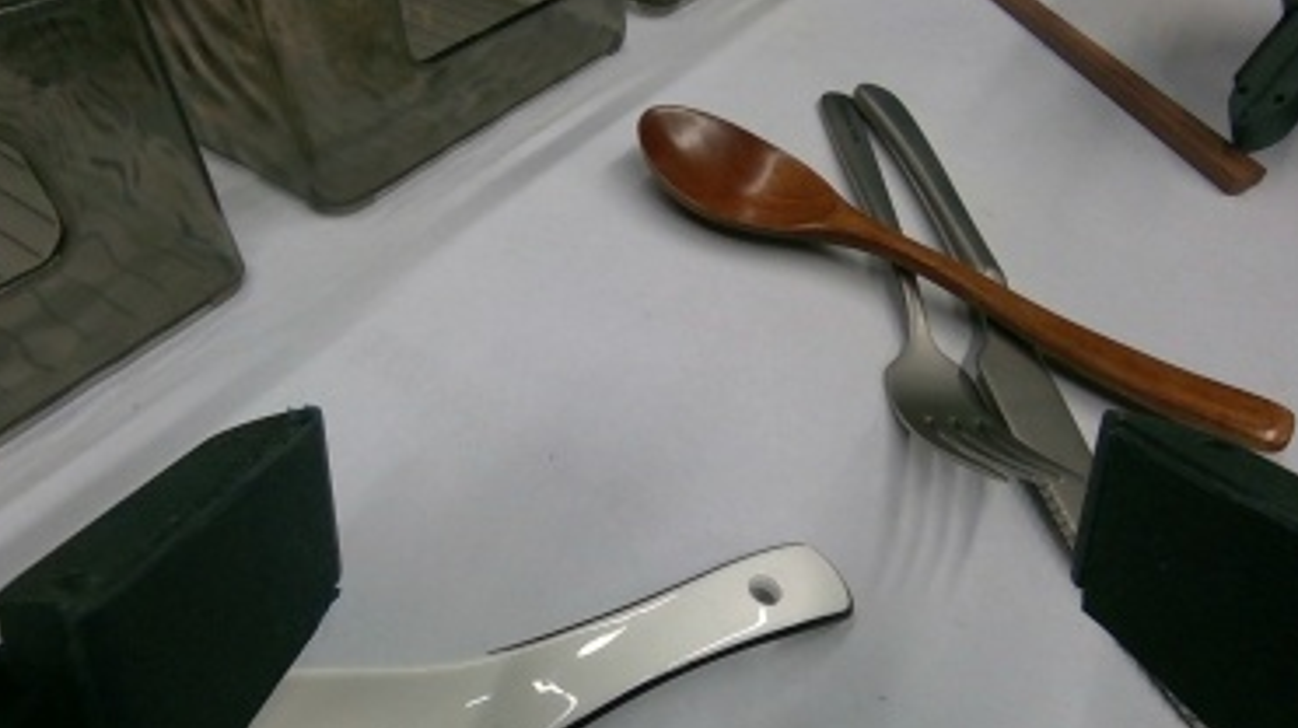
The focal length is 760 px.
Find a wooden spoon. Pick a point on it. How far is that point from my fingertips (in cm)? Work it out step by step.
Where the fingertips would meet: at (701, 435), depth ≈ 11.4 cm
Wooden spoon: at (725, 173), depth ≈ 22.2 cm
Ahead = object depth - fingertip depth = 22.2 - 11.4 = 10.8 cm
Right of the fingertips ≈ 1.6 cm
Down from the fingertips ≈ -6.9 cm
Distance = √(ahead² + right² + down²) = √(10.8² + 1.6² + (-6.9)²) = 12.9 cm
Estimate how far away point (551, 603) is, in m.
0.146
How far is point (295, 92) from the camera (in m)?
0.191
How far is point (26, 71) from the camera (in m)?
0.133
